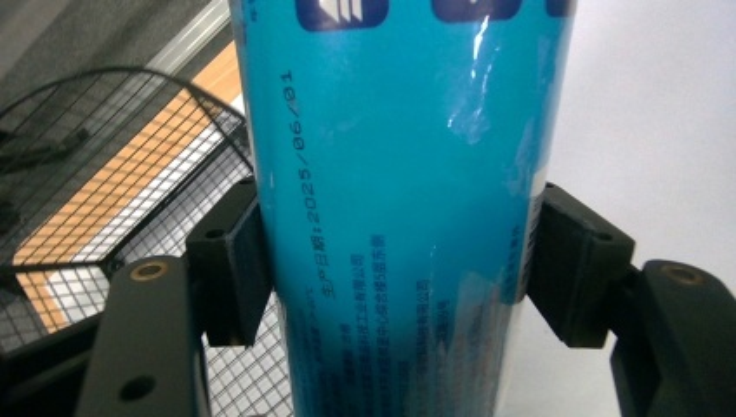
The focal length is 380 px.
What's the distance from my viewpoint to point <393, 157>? The camera is 0.061m from point <393, 157>.
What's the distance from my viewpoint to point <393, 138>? The camera is 0.060m from point <393, 138>.
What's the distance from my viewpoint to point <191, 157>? The camera is 0.337m from point <191, 157>.
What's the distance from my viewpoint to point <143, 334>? The camera is 0.056m from point <143, 334>.
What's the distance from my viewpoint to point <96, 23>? The camera is 1.106m from point <96, 23>.
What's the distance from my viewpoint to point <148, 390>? The camera is 0.050m from point <148, 390>.
